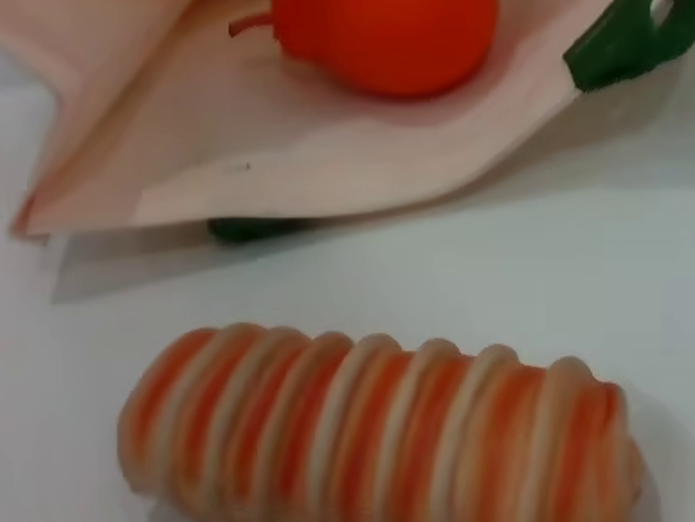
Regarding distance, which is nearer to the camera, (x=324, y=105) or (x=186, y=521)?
(x=186, y=521)

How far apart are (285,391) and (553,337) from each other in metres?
0.092

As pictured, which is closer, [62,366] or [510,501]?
[510,501]

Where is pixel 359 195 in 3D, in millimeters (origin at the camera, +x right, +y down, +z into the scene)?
(4, -24, 392)

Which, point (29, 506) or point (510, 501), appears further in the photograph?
point (29, 506)

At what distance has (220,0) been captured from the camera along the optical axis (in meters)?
0.452

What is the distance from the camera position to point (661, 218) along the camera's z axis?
35.4 cm

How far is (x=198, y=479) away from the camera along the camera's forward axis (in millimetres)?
286

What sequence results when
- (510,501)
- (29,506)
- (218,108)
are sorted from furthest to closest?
1. (218,108)
2. (29,506)
3. (510,501)

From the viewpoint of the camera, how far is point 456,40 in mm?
383

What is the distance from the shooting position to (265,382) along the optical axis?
0.940 ft

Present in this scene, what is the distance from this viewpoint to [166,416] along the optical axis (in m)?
0.293

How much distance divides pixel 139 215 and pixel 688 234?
0.192 metres

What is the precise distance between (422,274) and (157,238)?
115 mm

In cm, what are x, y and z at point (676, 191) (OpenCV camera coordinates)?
(11.0, -2.3, 36.3)

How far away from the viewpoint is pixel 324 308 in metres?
0.365

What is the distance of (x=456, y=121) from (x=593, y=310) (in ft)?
0.326

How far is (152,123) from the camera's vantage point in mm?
426

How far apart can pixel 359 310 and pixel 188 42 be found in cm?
15.3

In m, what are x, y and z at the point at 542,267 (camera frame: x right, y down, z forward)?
(0.063, 0.002, 0.352)

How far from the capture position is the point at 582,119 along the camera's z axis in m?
0.409

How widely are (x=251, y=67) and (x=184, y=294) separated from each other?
4.03 inches

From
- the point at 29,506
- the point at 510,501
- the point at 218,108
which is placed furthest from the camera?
the point at 218,108
